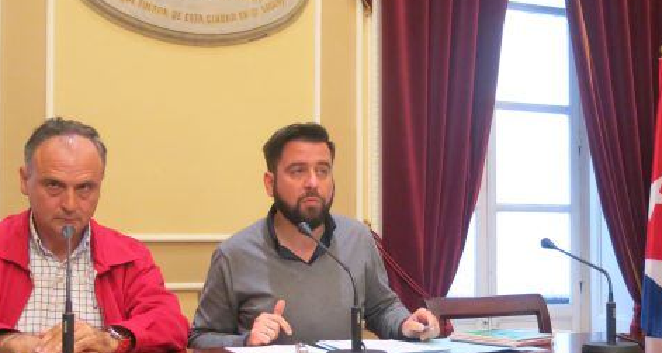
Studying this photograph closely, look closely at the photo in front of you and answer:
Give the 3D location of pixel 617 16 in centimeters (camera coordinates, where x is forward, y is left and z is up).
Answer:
(398, -124, 70)

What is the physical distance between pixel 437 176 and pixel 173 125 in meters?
1.02

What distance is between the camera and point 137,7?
3204 mm

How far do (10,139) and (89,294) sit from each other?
0.97 m

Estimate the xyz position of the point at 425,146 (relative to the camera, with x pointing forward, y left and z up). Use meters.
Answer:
(3.56, -0.36, 0.11)

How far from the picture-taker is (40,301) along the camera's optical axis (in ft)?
7.48

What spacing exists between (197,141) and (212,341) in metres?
1.09

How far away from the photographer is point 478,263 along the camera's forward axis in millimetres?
4013

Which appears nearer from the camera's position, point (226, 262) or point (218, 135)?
point (226, 262)

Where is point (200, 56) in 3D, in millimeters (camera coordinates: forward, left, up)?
(3316, 463, 424)

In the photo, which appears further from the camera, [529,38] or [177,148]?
[529,38]

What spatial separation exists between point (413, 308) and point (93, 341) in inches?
70.1

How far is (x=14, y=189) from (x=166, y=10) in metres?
0.79

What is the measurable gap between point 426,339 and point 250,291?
506 mm

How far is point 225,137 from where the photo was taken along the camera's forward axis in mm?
3347

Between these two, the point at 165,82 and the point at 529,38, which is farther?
the point at 529,38

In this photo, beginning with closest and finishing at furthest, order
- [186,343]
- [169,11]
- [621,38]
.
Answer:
1. [186,343]
2. [169,11]
3. [621,38]

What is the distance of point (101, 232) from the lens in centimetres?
239

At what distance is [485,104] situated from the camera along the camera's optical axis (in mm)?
3695

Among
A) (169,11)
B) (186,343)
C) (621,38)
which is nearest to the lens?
(186,343)

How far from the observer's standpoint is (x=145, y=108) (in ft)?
10.6

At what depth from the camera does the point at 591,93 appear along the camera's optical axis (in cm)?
391

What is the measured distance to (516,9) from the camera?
4163 mm
